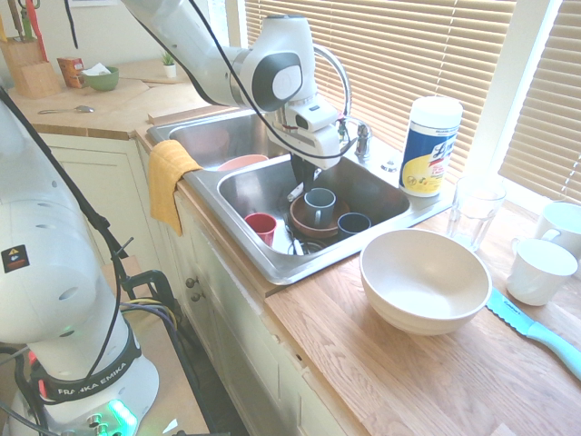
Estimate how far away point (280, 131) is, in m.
0.746
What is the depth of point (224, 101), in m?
0.597
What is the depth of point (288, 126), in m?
0.688
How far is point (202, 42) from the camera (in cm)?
55.9
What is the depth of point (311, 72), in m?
0.619
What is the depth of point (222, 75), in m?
0.566
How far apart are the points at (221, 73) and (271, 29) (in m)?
0.104
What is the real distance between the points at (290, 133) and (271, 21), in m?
0.212
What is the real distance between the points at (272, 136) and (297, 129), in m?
0.114
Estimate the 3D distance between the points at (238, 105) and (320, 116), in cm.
14.5
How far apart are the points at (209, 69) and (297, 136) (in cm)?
20.8
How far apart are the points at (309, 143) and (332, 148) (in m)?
0.052
